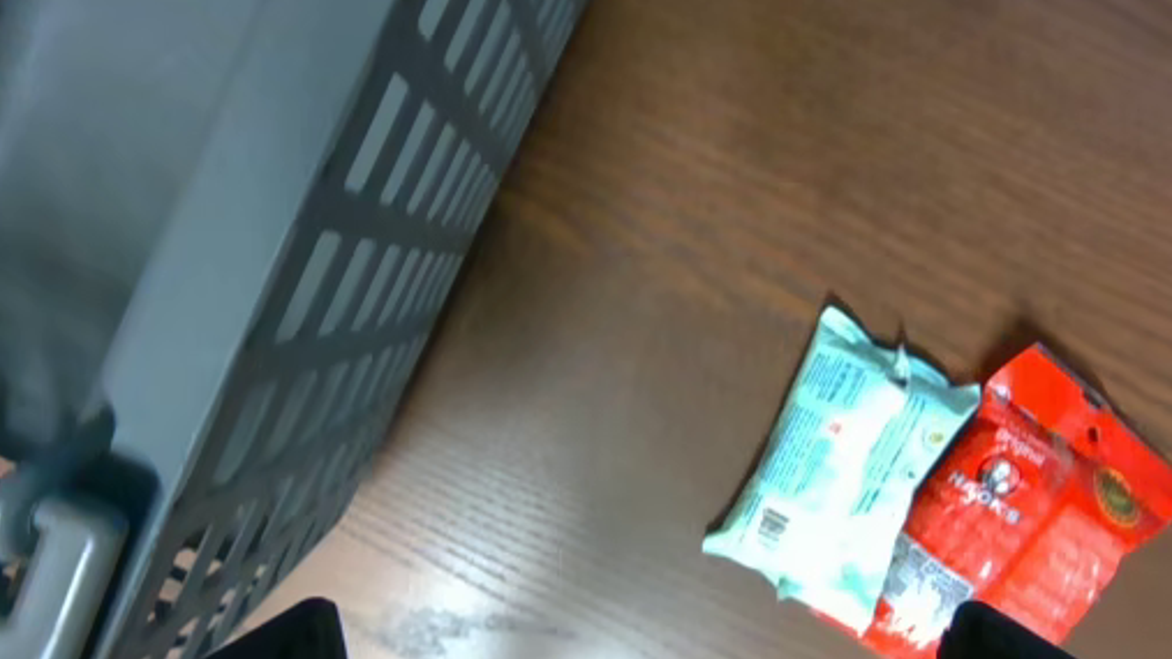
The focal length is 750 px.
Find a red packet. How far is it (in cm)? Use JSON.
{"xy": [1050, 493], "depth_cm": 33.5}
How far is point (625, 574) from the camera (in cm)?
38.3
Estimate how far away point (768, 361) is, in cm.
37.2
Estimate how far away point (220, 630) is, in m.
0.222
